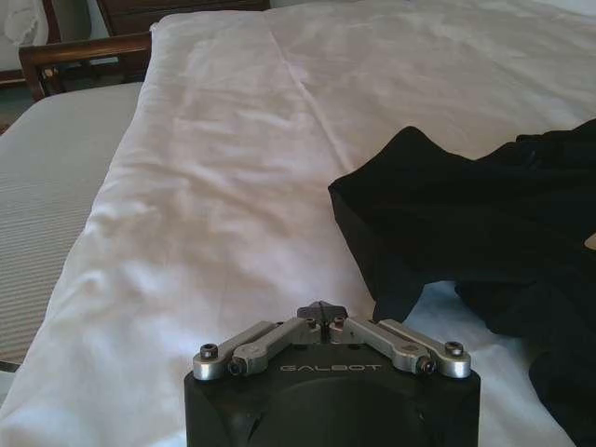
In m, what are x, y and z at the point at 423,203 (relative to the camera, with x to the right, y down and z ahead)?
(0.113, -0.023, 0.334)

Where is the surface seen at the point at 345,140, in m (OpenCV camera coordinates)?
(0.056, -0.110, 0.455)

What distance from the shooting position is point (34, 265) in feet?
1.96

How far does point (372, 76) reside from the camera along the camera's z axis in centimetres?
65.4

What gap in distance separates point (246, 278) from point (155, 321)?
0.07 meters

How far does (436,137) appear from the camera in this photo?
465mm

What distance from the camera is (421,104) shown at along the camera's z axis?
54.5 centimetres

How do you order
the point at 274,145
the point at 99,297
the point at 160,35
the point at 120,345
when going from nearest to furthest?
the point at 120,345
the point at 99,297
the point at 274,145
the point at 160,35

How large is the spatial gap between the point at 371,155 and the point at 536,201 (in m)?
0.18

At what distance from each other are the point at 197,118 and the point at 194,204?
233 millimetres

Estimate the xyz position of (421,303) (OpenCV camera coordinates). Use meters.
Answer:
(0.090, 0.055, 0.271)

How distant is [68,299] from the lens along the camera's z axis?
0.30 m

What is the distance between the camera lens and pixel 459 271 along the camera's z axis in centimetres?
24.8

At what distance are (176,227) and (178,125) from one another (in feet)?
0.85

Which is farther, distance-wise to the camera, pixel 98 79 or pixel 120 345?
pixel 98 79

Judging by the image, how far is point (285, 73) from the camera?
2.258 ft

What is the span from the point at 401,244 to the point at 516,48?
0.67 metres

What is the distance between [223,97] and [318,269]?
0.45 m

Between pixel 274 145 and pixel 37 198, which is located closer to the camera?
pixel 274 145

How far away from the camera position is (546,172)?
1.108 ft

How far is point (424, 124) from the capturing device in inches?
19.40

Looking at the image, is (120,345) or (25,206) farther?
(25,206)

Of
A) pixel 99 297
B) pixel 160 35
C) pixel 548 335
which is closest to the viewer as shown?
pixel 548 335
